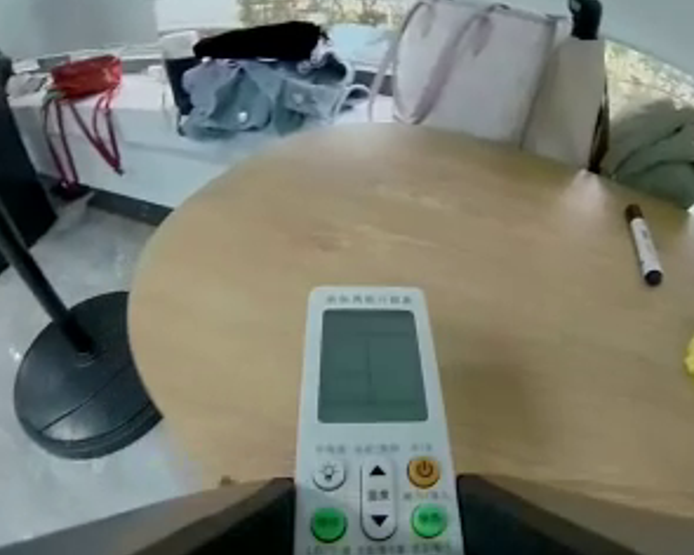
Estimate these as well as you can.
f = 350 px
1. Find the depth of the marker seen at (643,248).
27.9 cm
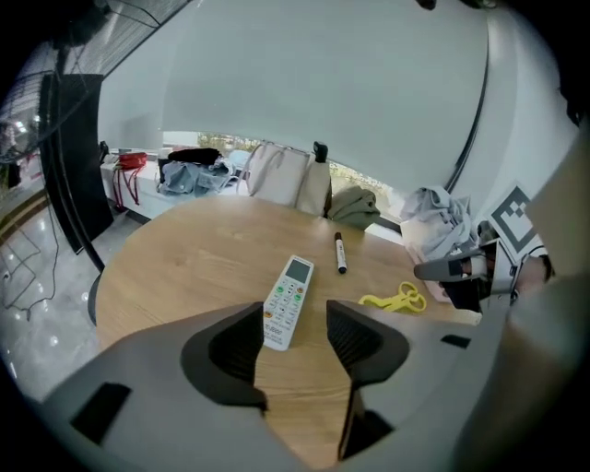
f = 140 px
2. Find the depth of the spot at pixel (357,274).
28.1 cm
